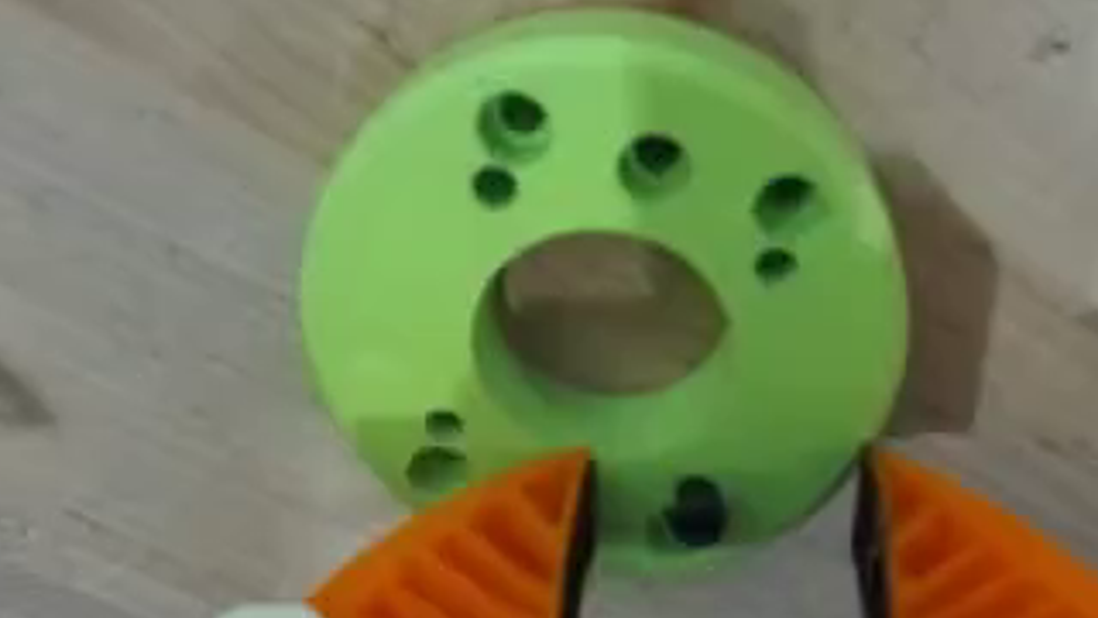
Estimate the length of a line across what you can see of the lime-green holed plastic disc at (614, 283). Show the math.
Physical size ≈ 9.1 cm
Opposite edges: (322, 189), (901, 376)
Size in pixels = √((901 − 322)² + (376 − 189)²) = 608 px
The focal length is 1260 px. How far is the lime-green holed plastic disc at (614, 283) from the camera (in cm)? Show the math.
Depth = focal length × physical size ÷ size in pixels = 1260 × 9.1 ÷ 608 = 18.9 cm
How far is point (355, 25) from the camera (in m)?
0.177
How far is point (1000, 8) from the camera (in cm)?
17.5
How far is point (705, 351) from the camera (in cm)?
19.7
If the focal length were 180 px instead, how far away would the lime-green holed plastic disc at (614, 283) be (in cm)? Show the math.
Depth = focal length × physical size ÷ size in pixels = 180 × 9.1 ÷ 608 = 2.7 cm
